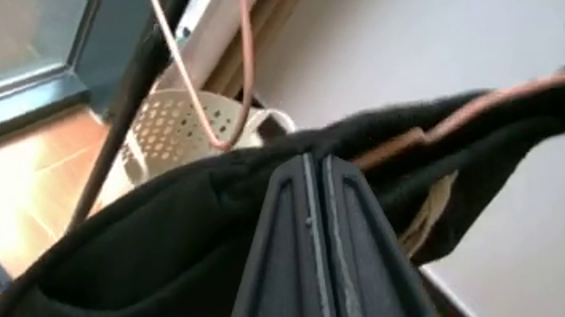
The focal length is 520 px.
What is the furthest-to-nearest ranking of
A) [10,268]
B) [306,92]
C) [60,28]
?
[306,92]
[60,28]
[10,268]

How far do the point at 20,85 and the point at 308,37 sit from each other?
2.712ft

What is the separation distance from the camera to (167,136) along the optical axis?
4.532ft

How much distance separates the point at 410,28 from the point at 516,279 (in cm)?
81.3

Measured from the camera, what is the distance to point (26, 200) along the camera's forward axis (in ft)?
4.07

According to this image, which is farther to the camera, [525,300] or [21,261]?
[525,300]

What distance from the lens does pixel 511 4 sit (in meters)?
1.30

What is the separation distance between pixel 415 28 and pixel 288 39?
40.3cm

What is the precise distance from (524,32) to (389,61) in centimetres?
35.7

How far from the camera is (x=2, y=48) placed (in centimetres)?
125.5

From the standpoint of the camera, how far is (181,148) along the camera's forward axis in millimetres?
1432

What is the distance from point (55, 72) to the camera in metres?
1.46

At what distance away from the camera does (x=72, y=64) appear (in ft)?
4.83

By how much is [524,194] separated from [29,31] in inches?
53.77

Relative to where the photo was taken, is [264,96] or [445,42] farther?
[264,96]

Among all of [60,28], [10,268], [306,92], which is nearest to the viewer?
[10,268]

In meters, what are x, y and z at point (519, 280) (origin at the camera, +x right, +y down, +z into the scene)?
(0.719, 0.371, 1.551)

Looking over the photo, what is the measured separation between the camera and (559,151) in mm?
1355

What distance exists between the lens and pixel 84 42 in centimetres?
140.9

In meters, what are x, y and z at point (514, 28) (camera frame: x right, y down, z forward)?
(0.577, -0.323, 1.316)

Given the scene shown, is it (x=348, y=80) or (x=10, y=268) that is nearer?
(x=10, y=268)

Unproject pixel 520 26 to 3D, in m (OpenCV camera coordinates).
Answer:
(0.589, -0.324, 1.306)

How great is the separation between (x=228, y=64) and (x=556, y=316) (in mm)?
1223
